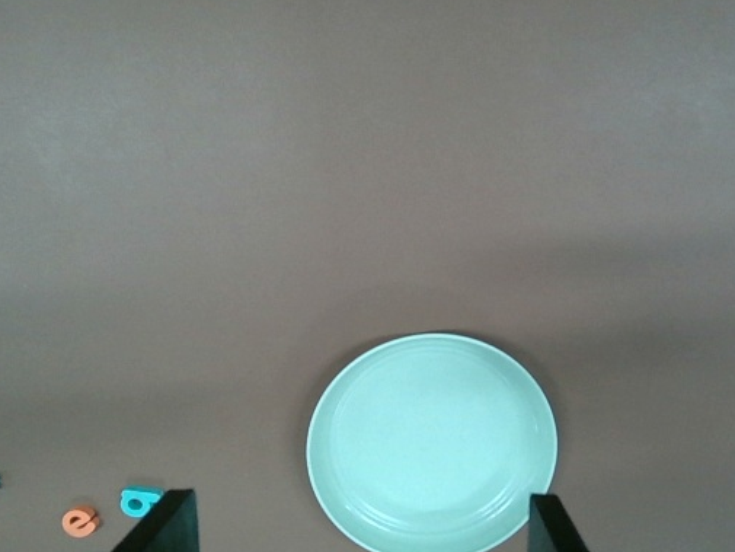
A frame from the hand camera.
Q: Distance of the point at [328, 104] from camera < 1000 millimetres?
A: Yes.
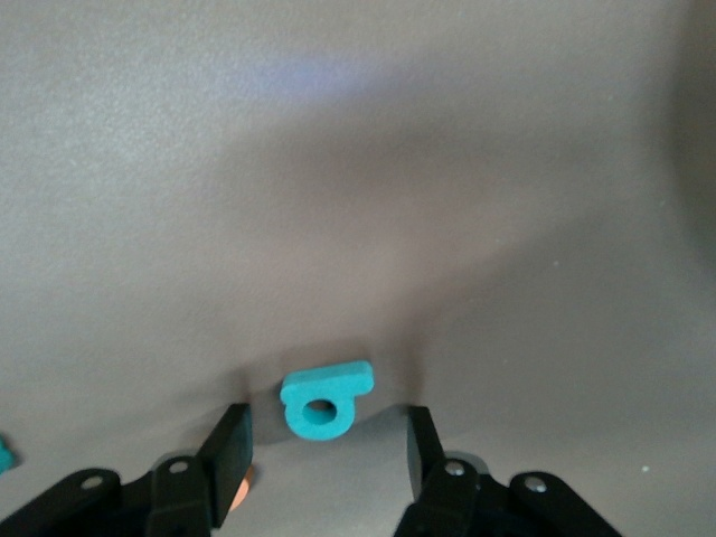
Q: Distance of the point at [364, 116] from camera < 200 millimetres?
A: Yes.
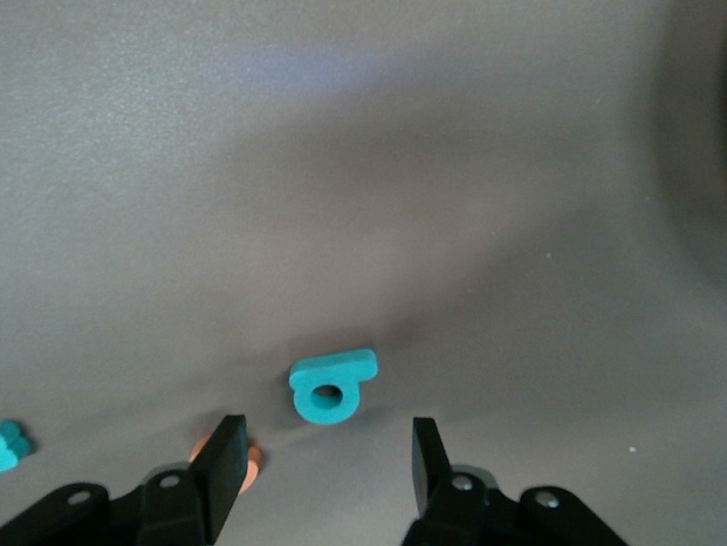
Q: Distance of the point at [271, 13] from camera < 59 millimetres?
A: No.
